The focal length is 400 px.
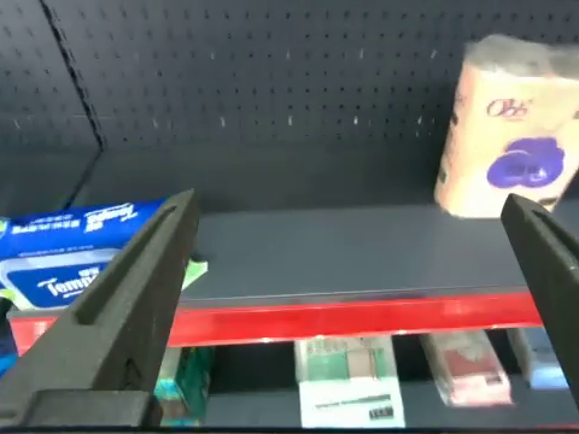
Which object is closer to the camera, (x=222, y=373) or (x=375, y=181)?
(x=375, y=181)

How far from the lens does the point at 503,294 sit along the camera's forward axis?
37.9 centimetres

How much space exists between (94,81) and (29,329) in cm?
34.6

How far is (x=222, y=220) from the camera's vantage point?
0.493m

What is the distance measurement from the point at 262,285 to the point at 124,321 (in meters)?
0.334

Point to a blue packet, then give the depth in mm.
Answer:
(53, 248), 356 mm

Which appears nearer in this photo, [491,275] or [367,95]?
[491,275]

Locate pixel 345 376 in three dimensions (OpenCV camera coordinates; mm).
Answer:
(99, 278, 673)

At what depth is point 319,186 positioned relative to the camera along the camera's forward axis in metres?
0.538

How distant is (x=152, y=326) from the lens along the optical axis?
0.093m

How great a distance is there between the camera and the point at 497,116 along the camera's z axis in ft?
1.247

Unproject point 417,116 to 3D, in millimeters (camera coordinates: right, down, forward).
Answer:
(200, -156, 594)

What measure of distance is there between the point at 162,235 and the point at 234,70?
500 millimetres

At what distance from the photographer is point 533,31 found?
1.694 feet

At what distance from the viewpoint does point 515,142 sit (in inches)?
15.52

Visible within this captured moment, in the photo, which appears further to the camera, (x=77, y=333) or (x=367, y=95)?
(x=367, y=95)

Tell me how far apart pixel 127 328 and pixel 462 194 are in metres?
0.441

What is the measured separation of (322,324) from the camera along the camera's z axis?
395 mm
